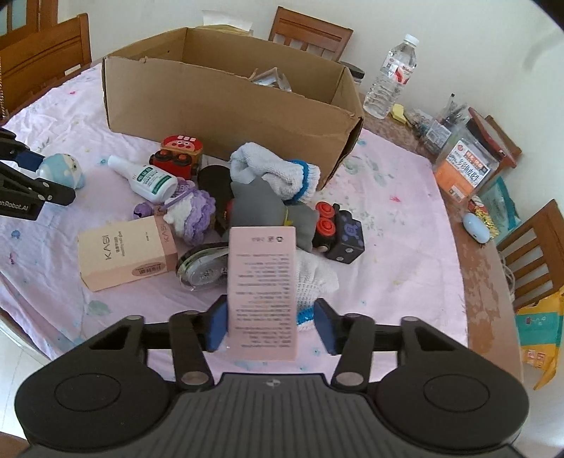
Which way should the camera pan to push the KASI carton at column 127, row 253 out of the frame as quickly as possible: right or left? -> right
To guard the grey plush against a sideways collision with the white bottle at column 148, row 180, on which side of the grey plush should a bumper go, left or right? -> left
